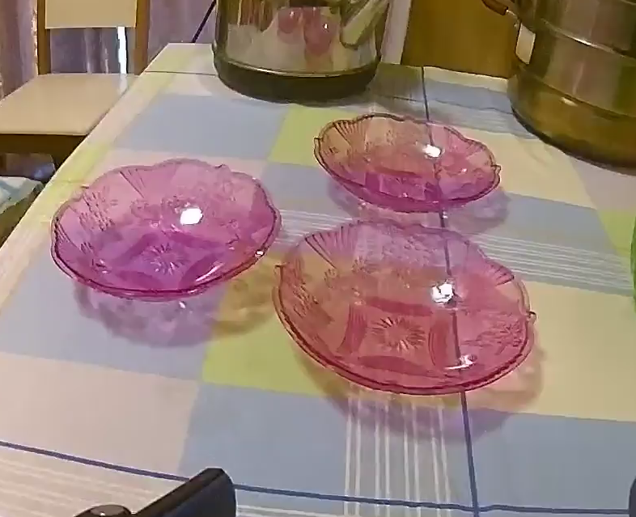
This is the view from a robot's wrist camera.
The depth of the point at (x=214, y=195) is 52.3 centimetres.
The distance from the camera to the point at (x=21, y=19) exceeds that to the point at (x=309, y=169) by 105.3 centimetres.
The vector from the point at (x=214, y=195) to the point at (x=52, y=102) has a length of 127.7 centimetres.
